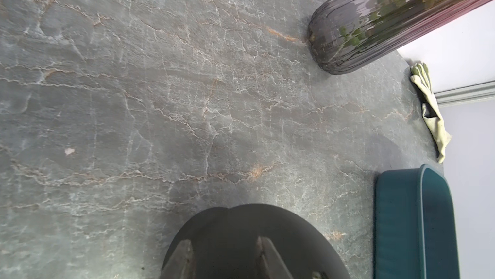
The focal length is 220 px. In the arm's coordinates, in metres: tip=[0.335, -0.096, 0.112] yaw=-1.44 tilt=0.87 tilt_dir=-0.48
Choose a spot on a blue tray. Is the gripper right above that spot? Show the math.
Blue tray: at (417, 265)
Going straight down, the gripper lands at: (150, 219)
Error right in the image ≈ 0.340 m
Error up in the image ≈ -0.077 m
Image right, in the arm's axes = (cos(yaw), sin(yaw)) = (cos(-1.44), sin(-1.44)) = (0.130, -0.991)
Image up, in the arm's axes = (-sin(yaw), cos(yaw)) = (0.991, 0.130)
Move = error right · image right + error up · image up = 0.340 · (0.130, -0.991) + (-0.077) · (0.991, 0.130) = (-0.032, -0.347) m
New position = tip + move = (0.335, -0.096) + (-0.032, -0.347) = (0.303, -0.443) m
Length of the move = √((-0.032)² + (-0.347)²) = 0.348 m
Lined up (within 0.02 m)? 0.348 ≥ 0.02, so no
